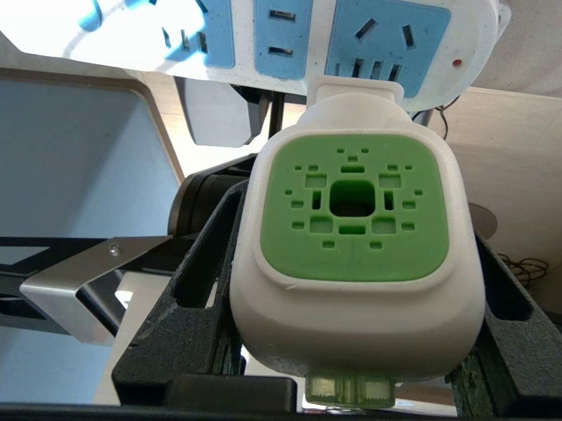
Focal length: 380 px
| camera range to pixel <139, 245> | 0.370 metres |
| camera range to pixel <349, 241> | 0.077 metres |
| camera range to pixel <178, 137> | 1.431 metres |
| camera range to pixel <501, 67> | 0.154 metres |
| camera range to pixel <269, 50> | 0.139 metres |
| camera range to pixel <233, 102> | 0.890 metres |
